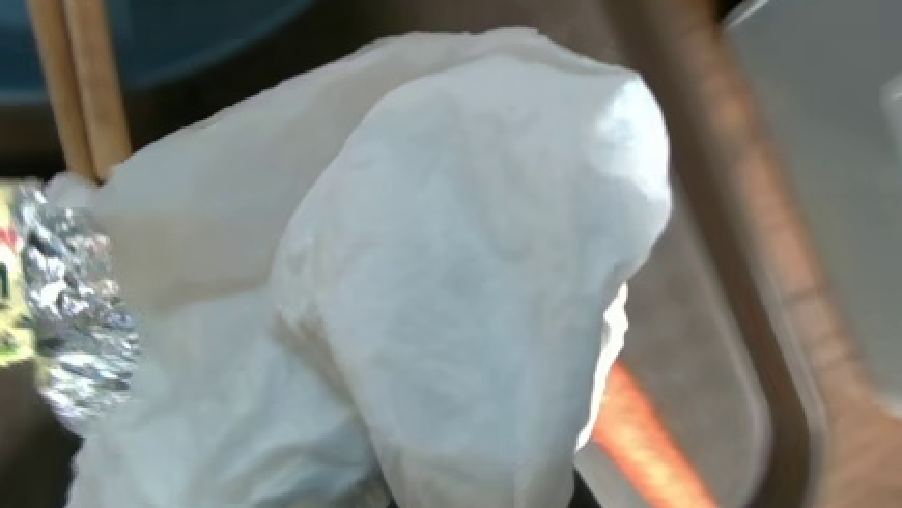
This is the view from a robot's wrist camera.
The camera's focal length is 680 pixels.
> If this picture were projected onto a screen, which side would the carrot be on for the audience in front: right or left?
right
> Moving the carrot away from the photo's centre by pushing: which side is the pusher on, right or left?
left
